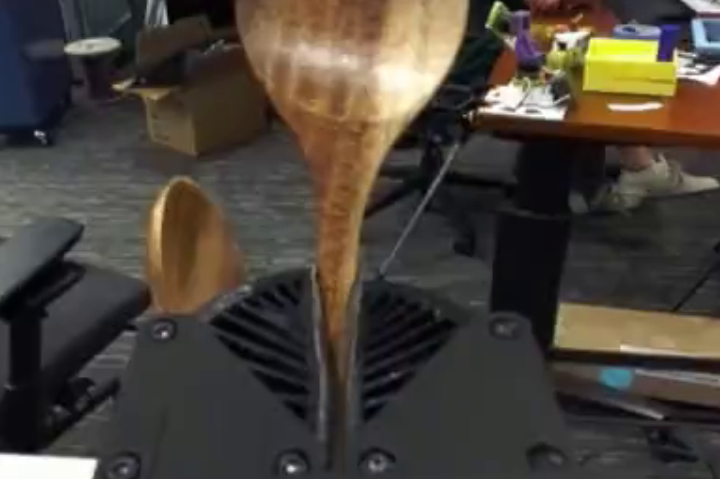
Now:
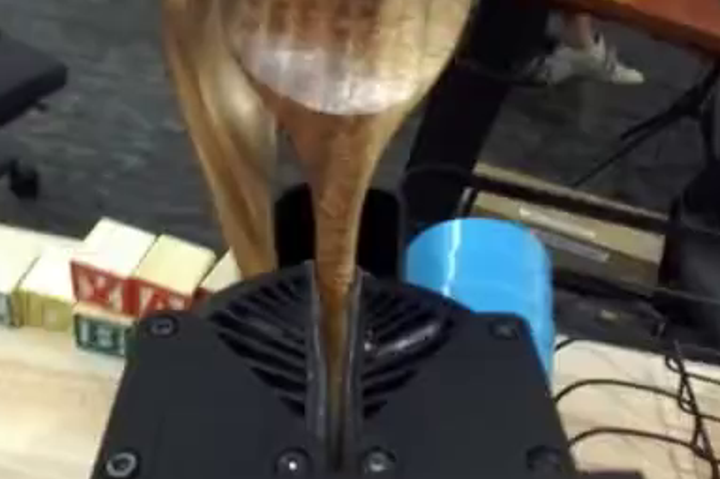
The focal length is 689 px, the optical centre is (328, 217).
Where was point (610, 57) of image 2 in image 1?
[675, 171]
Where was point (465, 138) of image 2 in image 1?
[538, 283]
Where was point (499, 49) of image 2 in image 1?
[549, 194]
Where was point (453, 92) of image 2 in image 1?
[516, 242]
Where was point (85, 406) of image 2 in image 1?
out of view
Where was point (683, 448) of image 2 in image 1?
out of view
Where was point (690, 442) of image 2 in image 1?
out of view
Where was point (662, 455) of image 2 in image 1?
out of view
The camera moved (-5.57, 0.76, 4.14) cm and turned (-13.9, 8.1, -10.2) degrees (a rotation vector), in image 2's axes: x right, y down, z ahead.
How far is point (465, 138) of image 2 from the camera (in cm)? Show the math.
Match in image 1: (538, 283)
Lens distortion: small
Without the rotation = (538, 283) rotated by (13.9, -8.1, 10.2) degrees = (436, 143)
Disparity in x = 436 − 465 = -29 px
Pixels from centre = 436 − 328 = 108 px
Depth = (focal length × move right − pixels from centre × move ahead) ÷ disparity = (689 × (-5.57) − 108 × 4.14) ÷ (-29) = (-3837.73 − 447.12) ÷ (-29) = -4284.85 ÷ (-29) = 147.8 cm
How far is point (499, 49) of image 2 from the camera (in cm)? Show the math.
Match in image 1: (549, 194)
Lens distortion: small
Without the rotation = (549, 194) rotated by (13.9, -8.1, 10.2) degrees = (466, 58)
Disparity in x = 466 − 499 = -33 px
Pixels from centre = 466 − 328 = 138 px
Depth = (focal length × move right − pixels from centre × move ahead) ÷ disparity = (689 × (-5.57) − 138 × 4.14) ÷ (-33) = (-3837.73 − 571.32) ÷ (-33) = -4409.05 ÷ (-33) = 133.6 cm
